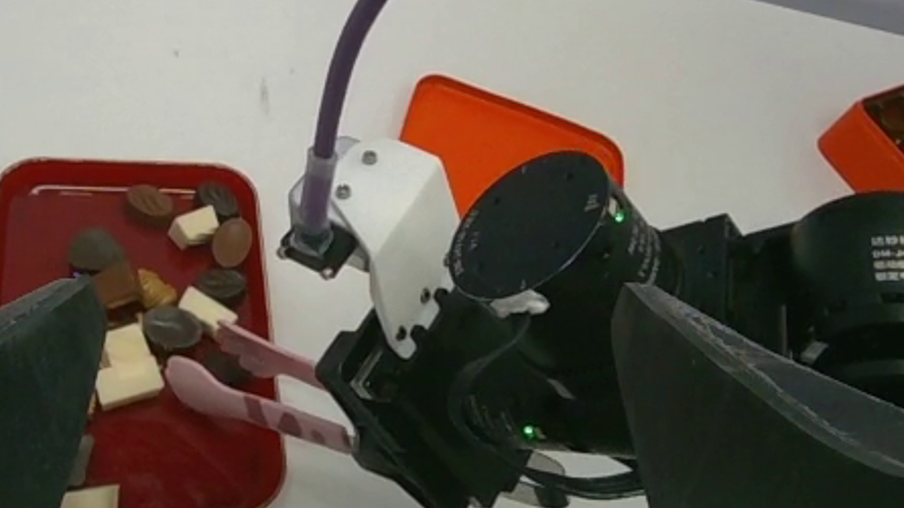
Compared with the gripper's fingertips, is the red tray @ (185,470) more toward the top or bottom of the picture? The red tray @ (185,470) is nearer the bottom of the picture than the gripper's fingertips.
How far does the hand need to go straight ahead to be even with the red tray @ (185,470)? The red tray @ (185,470): 11.2 cm.
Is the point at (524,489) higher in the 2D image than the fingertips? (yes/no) No.
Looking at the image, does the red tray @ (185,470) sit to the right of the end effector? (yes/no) No
